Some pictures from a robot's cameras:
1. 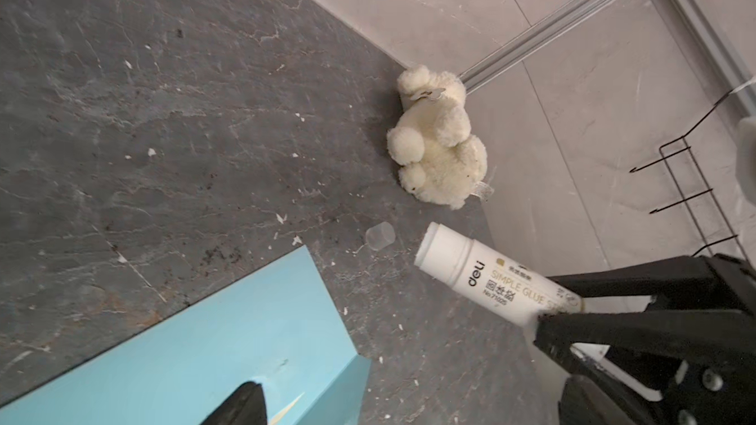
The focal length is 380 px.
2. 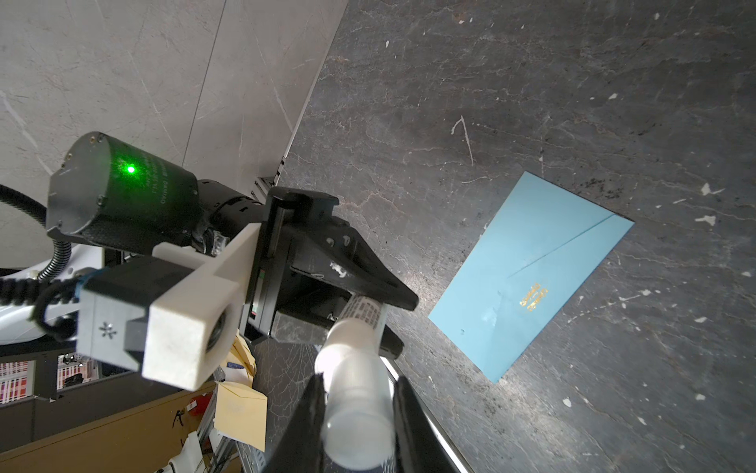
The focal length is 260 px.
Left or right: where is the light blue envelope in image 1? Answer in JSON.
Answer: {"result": "left"}
